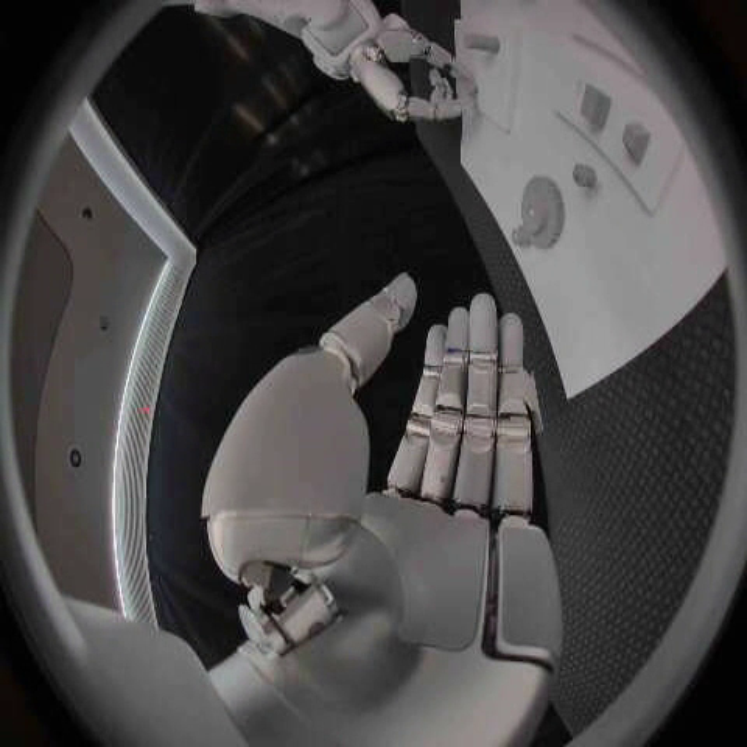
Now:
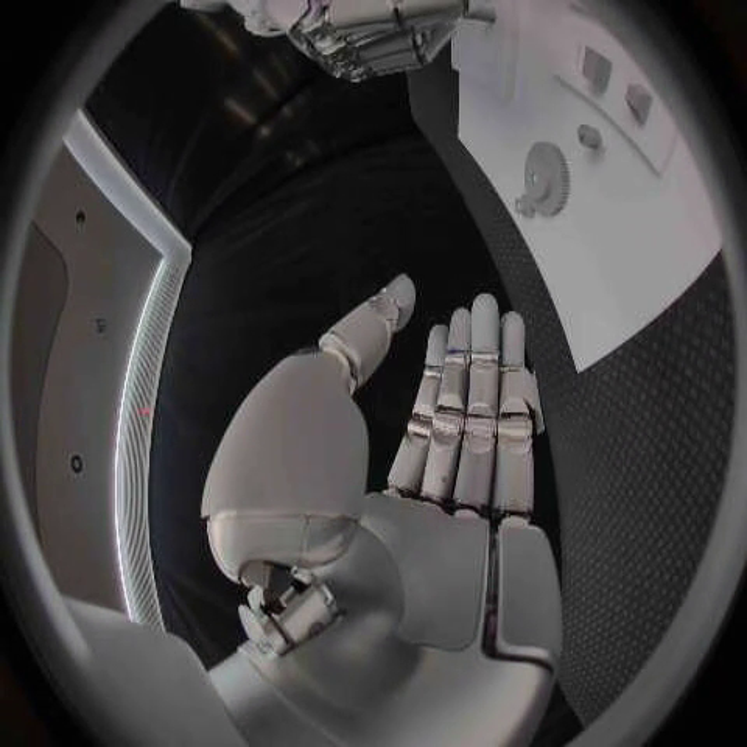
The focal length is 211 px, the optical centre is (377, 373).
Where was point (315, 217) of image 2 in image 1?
[319, 227]
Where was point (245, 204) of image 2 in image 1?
[250, 210]
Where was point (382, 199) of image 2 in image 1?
[385, 213]
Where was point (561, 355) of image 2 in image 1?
[552, 378]
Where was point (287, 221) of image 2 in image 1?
[291, 230]
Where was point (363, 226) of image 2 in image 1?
[366, 239]
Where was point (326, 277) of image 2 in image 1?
[328, 288]
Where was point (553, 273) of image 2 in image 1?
[545, 300]
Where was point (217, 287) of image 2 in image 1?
[220, 291]
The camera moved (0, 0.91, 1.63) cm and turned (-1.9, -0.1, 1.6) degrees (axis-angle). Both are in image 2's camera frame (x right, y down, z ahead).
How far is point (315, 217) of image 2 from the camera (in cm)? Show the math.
Same point in image 1: (319, 227)
Lens distortion: too large to triangulate
Depth ≈ 92.6 cm
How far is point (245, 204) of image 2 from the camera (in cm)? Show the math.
Same point in image 1: (250, 210)
Lens distortion: too large to triangulate
Depth ≈ 110.3 cm
